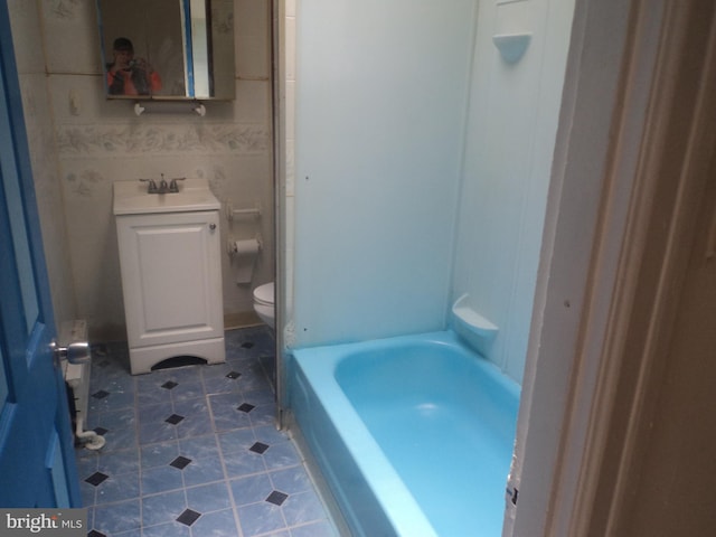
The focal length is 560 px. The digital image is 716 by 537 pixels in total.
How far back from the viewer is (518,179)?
2080 millimetres

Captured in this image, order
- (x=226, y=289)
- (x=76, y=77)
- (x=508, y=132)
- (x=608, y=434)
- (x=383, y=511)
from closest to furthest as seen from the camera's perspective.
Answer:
(x=608, y=434), (x=383, y=511), (x=508, y=132), (x=76, y=77), (x=226, y=289)

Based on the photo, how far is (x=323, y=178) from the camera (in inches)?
87.6

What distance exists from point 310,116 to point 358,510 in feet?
4.61

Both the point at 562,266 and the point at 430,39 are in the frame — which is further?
the point at 430,39

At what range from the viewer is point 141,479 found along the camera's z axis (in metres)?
2.18

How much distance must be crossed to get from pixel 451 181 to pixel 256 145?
131 centimetres

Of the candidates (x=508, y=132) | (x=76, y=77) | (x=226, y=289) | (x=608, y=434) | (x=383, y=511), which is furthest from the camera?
(x=226, y=289)

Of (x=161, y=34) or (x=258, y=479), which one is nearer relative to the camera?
(x=258, y=479)

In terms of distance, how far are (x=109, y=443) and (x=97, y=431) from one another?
0.36 ft

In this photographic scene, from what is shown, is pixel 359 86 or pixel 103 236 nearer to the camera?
pixel 359 86

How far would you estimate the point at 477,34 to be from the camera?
2.25 m

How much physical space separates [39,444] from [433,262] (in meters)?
1.81

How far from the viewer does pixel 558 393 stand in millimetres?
642

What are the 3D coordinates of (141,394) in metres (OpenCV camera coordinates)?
(-1.06, 0.61, 2.75)

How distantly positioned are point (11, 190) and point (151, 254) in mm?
1833

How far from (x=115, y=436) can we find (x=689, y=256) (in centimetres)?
243

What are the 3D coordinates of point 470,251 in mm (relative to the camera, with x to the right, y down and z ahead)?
(487, -75, 2439)

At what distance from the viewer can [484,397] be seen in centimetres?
234

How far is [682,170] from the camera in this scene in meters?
0.53

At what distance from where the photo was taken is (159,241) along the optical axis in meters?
2.75

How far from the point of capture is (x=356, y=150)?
7.36 ft

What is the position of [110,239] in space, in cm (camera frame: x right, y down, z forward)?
(-137, -16, 311)
